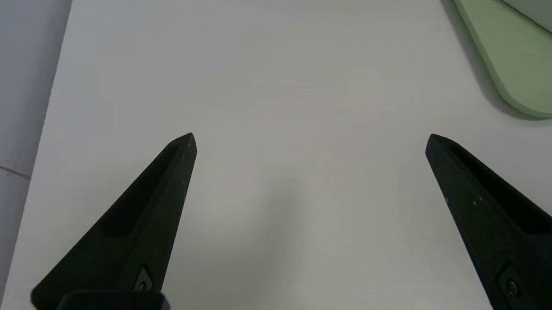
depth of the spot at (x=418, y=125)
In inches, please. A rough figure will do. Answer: Approximately 10 in.
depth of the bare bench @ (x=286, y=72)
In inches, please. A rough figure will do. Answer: Approximately 12 in.
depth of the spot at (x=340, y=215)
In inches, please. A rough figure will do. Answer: Approximately 10 in.
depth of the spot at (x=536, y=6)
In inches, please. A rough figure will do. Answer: Approximately 11 in.
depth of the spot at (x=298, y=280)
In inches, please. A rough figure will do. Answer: Approximately 9 in.
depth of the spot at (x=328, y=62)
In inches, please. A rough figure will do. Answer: Approximately 12 in.
